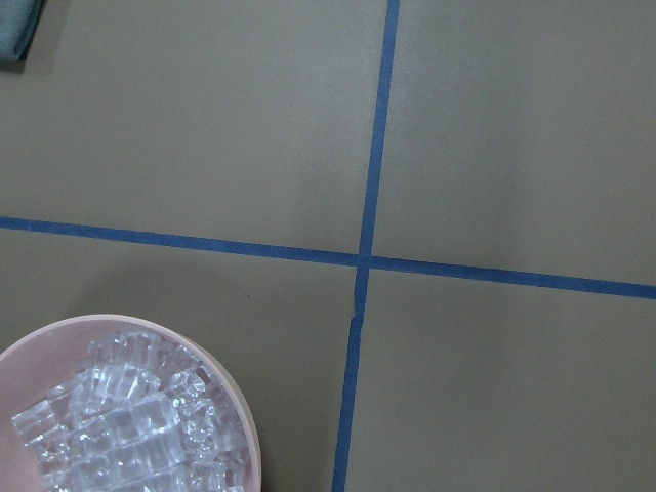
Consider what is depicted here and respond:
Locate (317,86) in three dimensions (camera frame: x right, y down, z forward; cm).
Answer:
(-1.0, -13.5, 40.5)

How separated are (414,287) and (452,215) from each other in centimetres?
6.5

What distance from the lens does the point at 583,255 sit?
36.6cm

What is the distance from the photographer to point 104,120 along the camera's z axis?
1.376ft

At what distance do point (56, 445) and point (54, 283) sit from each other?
135mm

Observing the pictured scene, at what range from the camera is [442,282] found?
0.373 metres

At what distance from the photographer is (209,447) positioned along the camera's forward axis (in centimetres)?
32.0

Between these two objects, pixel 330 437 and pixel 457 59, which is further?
pixel 457 59

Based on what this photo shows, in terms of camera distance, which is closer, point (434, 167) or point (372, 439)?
point (372, 439)

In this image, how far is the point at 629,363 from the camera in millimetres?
353

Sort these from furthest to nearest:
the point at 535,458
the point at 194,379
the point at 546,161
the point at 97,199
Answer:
the point at 97,199
the point at 546,161
the point at 535,458
the point at 194,379

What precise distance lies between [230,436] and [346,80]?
29.3cm

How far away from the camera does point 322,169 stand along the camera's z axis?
39.5cm

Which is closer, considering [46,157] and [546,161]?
[546,161]

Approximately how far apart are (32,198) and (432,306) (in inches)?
14.01

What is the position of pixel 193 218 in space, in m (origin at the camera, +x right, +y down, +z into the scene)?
(-0.115, -0.022, 0.399)

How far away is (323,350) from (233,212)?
5.33 inches

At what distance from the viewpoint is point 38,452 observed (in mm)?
337

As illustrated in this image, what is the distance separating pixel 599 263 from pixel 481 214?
9.6cm

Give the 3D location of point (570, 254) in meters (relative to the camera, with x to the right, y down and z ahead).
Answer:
(0.187, 0.008, 0.367)

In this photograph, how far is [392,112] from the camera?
0.396 meters

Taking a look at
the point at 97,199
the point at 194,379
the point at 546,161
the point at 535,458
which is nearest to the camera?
the point at 194,379

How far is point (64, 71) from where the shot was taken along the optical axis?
0.430 m
